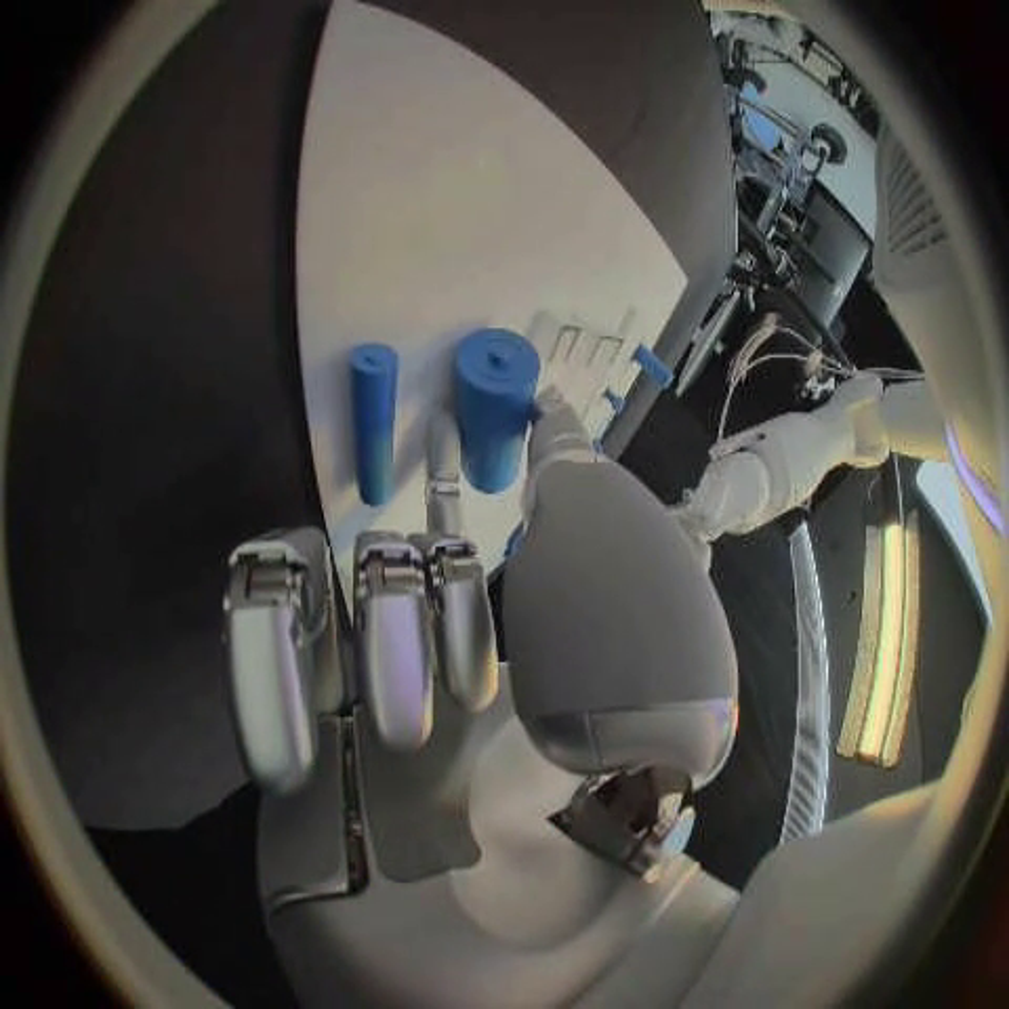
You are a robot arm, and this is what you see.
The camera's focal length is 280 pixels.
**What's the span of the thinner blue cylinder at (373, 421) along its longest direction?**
~49 mm.

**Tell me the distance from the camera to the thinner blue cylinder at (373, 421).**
~81 mm.

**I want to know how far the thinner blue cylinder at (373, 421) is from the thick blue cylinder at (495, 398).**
~44 mm.

